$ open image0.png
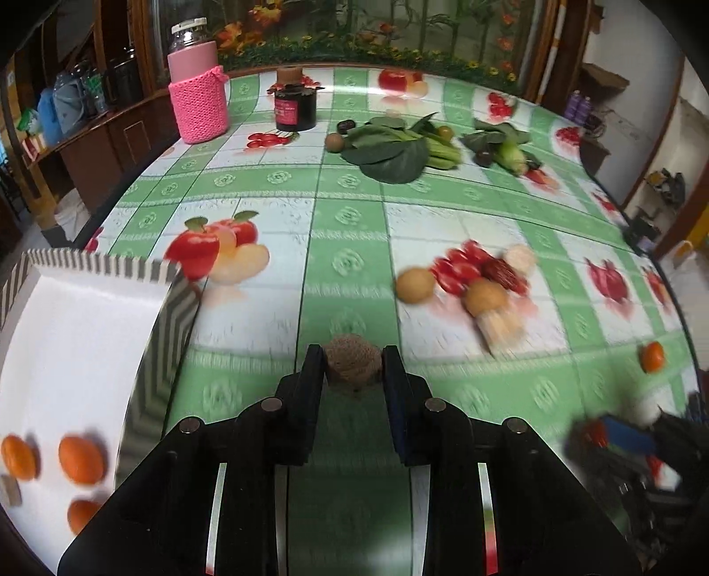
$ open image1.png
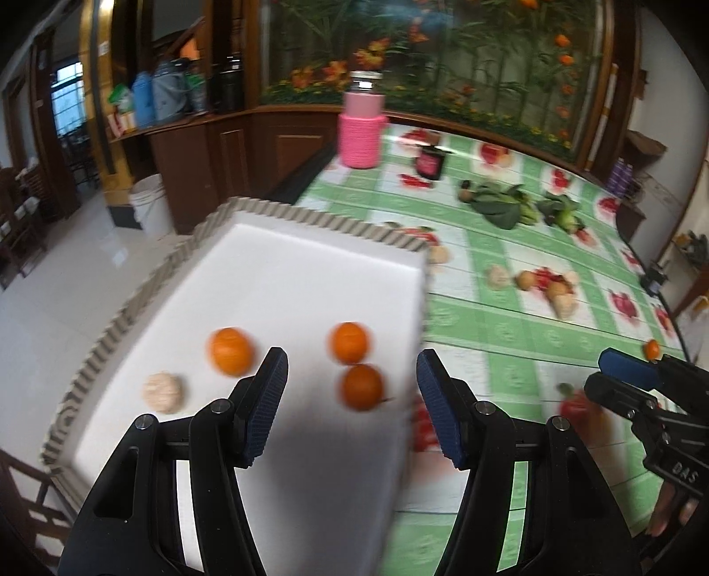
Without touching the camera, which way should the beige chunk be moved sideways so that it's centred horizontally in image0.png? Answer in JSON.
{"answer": "left"}
